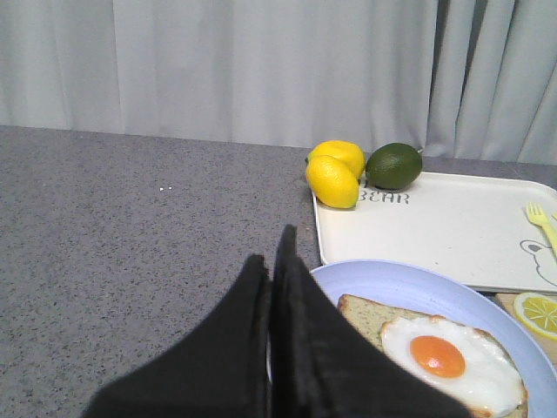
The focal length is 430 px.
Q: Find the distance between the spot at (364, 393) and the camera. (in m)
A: 0.056 metres.
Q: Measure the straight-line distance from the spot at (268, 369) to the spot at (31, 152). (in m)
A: 0.651 metres.
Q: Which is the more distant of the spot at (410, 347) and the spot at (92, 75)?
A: The spot at (92, 75).
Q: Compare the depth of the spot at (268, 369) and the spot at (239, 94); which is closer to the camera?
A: The spot at (268, 369).
